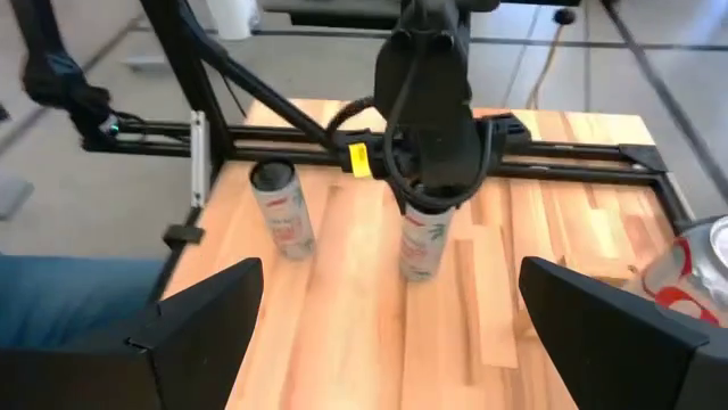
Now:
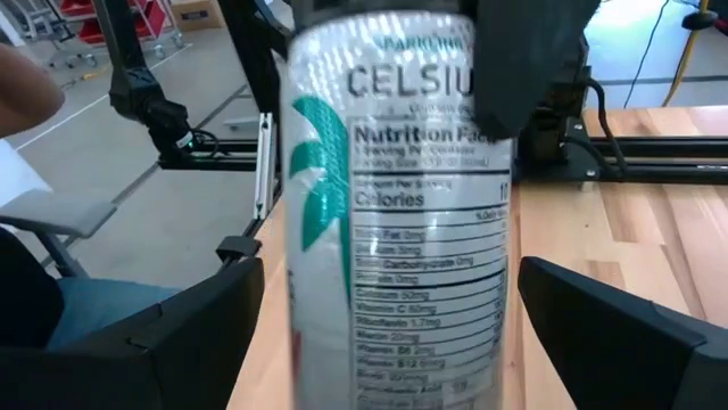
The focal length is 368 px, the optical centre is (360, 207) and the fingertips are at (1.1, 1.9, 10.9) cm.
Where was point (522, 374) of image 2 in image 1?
[404, 324]
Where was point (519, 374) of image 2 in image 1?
[402, 324]
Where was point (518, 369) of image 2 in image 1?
[401, 321]
